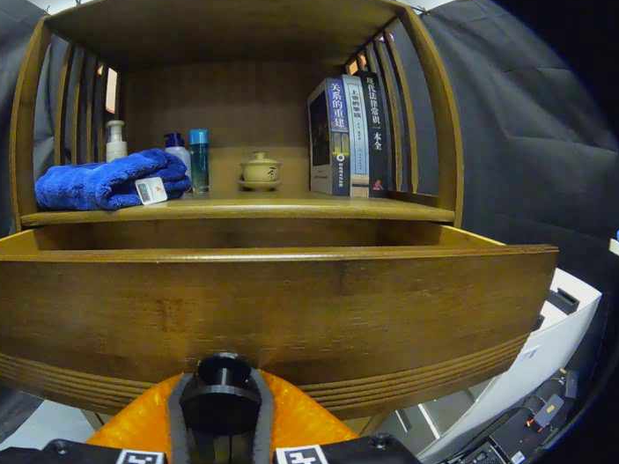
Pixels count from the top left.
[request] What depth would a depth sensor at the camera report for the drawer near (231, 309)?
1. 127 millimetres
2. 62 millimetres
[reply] 1. 127 millimetres
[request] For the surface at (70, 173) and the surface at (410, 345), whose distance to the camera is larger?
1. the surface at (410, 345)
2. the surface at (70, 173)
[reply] 2. the surface at (70, 173)
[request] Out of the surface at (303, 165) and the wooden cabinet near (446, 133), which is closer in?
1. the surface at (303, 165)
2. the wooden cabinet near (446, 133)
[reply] 2. the wooden cabinet near (446, 133)
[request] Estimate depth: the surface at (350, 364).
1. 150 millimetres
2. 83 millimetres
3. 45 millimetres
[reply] 1. 150 millimetres
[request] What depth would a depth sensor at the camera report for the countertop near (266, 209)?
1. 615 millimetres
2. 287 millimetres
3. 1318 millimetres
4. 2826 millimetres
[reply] 2. 287 millimetres
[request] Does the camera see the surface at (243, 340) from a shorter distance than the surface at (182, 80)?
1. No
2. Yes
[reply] 2. Yes
